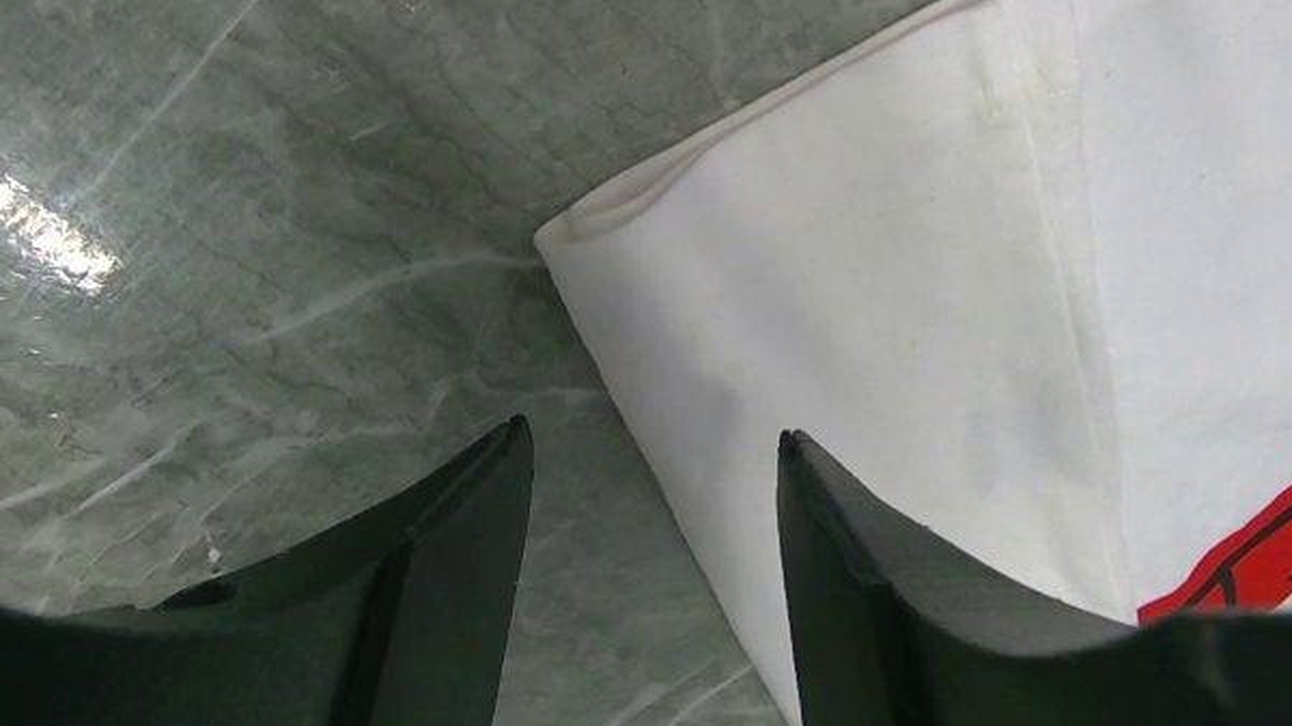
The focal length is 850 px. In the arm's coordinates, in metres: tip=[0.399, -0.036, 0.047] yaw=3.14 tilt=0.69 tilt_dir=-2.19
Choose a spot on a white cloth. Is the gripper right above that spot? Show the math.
White cloth: at (905, 276)
Going straight down, the gripper lands at: (591, 381)
Error right in the picture ≈ 0.078 m
Error up in the picture ≈ 0.016 m
Picture right, in the arm's axes = (cos(yaw), sin(yaw)) = (cos(3.14), sin(3.14)) = (-1.000, 0.002)
Picture up, in the arm's axes = (-sin(yaw), cos(yaw)) = (-0.002, -1.000)
Move = error right × picture right + error up × picture up = 0.078 × (-1.000, 0.002) + 0.016 × (-0.002, -1.000) = (-0.078, -0.016) m
Target = tip + move = (0.399, -0.036) + (-0.078, -0.016) = (0.321, -0.052) m
Distance to move = √((-0.078)² + (-0.016)²) = 0.080 m
Lined up (within 0.02 m)? 0.080 ≥ 0.02, so no
